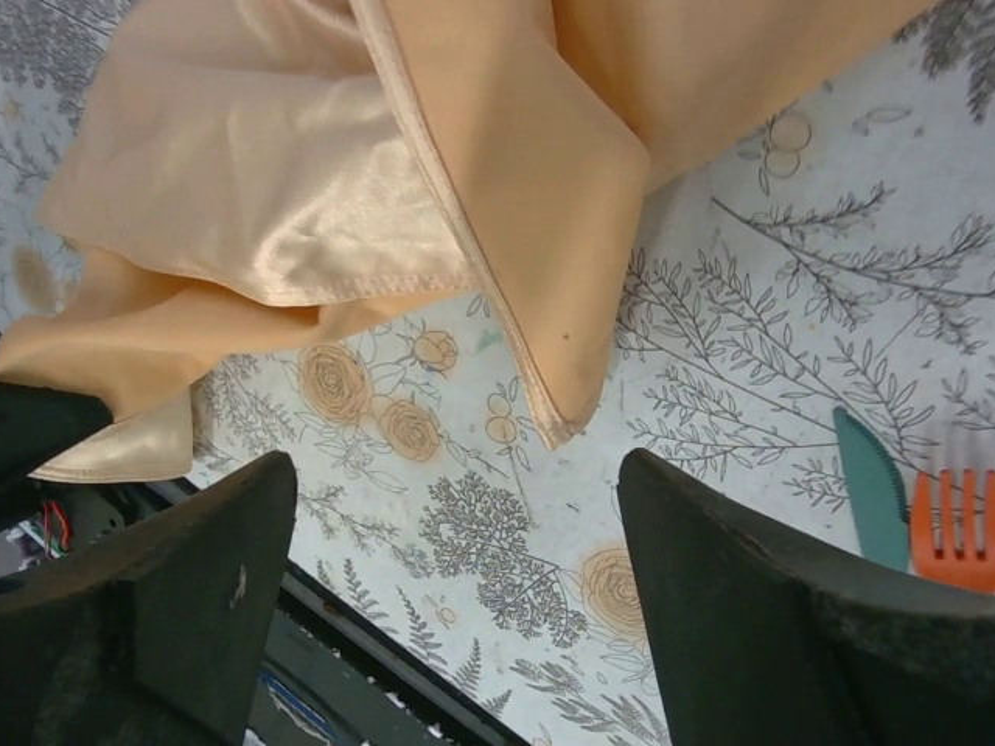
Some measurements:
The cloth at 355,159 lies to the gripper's left.
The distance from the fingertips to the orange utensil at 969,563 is 152 millimetres.
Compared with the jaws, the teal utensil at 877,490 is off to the right.
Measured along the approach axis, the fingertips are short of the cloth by 80 millimetres.
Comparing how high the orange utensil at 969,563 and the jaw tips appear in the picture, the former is lower.
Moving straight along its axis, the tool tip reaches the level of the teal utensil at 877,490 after 18 millimetres.
